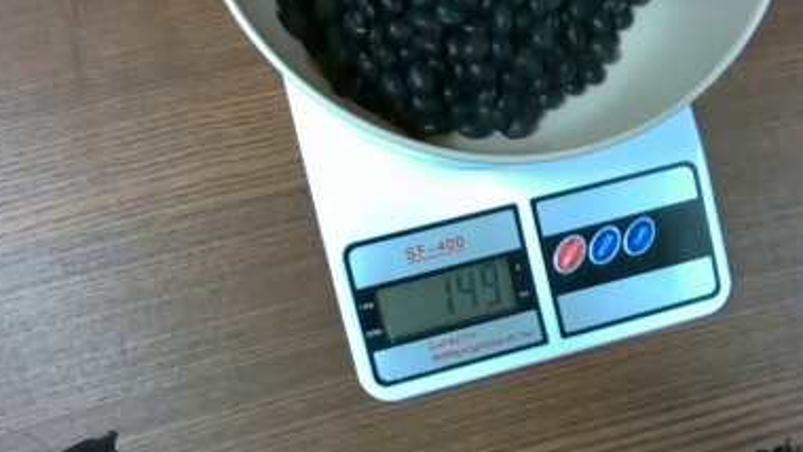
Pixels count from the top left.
Input: Is the 50 mm finger gap wide enough to fit the display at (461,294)?
Output: yes
Input: How do I get the display at (461,294) to the location of the scale at (512,262)? Answer in camera directions: left/right, up/down, forward/back. Roughly is fine.
Output: 19 mm to the right, 12 mm up and 2 mm forward
